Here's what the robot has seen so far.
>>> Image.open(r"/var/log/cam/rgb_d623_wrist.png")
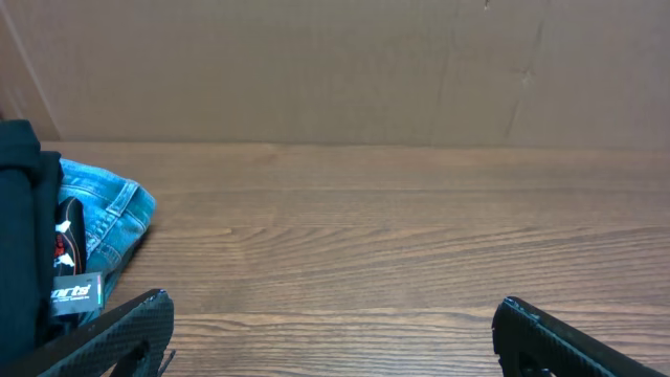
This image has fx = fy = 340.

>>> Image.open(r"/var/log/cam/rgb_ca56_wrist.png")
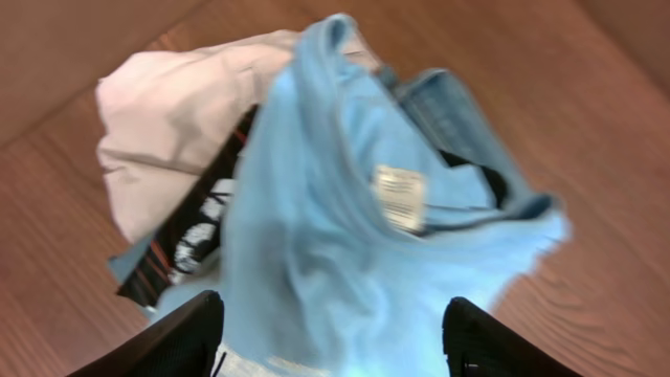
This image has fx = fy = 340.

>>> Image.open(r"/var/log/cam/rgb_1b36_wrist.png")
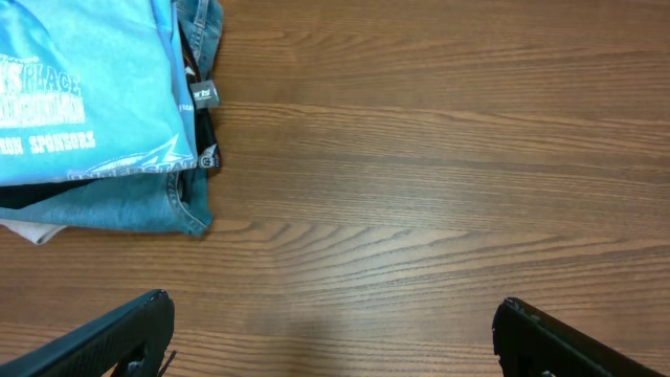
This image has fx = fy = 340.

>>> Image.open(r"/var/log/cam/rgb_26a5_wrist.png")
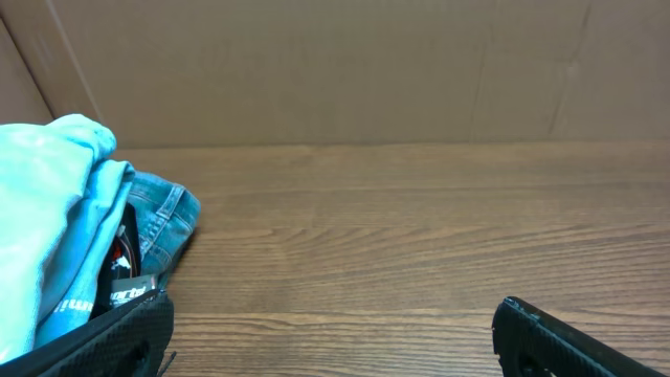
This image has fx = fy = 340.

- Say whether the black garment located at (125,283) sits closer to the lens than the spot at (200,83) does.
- yep
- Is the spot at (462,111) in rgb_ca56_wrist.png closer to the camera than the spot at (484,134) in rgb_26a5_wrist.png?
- yep
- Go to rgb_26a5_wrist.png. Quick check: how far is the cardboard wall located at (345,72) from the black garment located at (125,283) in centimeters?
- about 43.7 cm
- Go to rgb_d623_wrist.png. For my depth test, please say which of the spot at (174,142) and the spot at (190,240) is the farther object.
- the spot at (174,142)
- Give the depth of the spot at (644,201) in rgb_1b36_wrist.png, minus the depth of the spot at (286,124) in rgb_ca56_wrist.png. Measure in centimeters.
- 24.2 cm
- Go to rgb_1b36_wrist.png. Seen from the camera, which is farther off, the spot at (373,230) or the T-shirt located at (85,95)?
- the spot at (373,230)
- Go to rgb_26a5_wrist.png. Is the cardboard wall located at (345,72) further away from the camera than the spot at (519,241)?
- yep
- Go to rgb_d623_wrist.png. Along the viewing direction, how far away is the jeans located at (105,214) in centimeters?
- about 30.8 cm
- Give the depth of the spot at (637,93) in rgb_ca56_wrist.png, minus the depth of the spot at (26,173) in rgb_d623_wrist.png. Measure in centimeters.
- 14.8 cm
